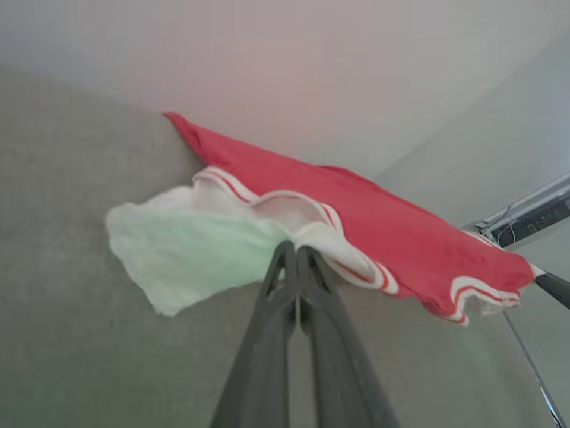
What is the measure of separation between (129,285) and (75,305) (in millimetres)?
29

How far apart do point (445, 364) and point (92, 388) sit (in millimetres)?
351

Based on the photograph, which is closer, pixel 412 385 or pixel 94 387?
pixel 94 387

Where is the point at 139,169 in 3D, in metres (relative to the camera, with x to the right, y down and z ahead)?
(-0.119, -0.037, 0.241)

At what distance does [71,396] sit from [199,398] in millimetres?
63

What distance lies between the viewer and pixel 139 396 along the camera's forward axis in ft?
0.50

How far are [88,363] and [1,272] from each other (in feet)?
0.21

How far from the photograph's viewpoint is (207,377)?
0.579 feet

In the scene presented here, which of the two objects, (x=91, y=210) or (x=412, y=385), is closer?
(x=91, y=210)

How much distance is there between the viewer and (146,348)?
0.17m

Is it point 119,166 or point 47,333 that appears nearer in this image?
point 47,333

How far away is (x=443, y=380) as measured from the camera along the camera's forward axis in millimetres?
321

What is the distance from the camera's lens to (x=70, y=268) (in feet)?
0.55

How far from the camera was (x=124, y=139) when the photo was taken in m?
0.25

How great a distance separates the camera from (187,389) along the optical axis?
166 millimetres

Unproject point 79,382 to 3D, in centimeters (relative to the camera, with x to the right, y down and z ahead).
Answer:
(-9.8, 8.1, 14.1)

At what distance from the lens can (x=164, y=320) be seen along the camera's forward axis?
18.1 centimetres

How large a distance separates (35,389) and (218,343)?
0.09 m

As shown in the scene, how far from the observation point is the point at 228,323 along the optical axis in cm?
19.2

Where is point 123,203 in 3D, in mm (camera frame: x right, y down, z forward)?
(-116, -8, 212)

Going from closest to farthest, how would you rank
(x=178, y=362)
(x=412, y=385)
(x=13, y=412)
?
(x=13, y=412), (x=178, y=362), (x=412, y=385)

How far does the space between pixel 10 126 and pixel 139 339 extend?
172mm

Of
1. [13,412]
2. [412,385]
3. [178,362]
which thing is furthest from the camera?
[412,385]
